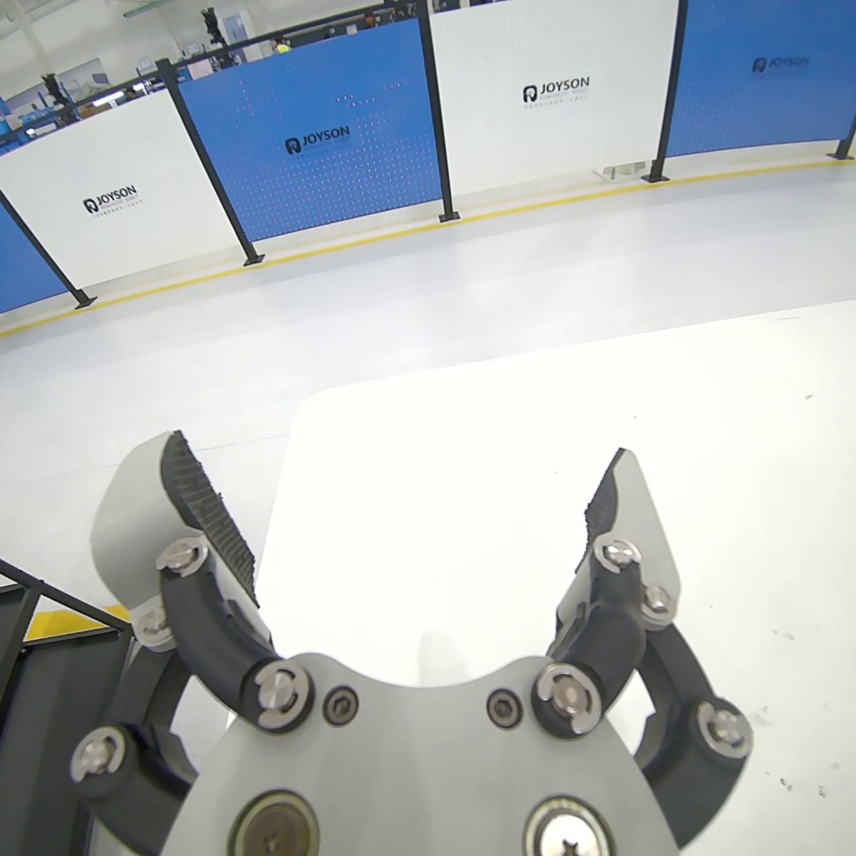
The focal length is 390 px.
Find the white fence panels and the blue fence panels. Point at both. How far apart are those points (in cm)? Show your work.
White fence panels: pixel (554, 89), depth: about 212.7 cm
Blue fence panels: pixel (318, 146), depth: about 226.2 cm
Gap in the image plane: about 141.7 cm
Depth gap = 226.2 - 212.7 = 13.5 cm
Distance = sqrt(gap in the image plane^2 + depth gap^2) = sqrt(141.7^2 + 13.5^2) = 142.3 cm
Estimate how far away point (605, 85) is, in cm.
212.5
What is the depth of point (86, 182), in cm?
216.5
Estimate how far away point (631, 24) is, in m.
1.911
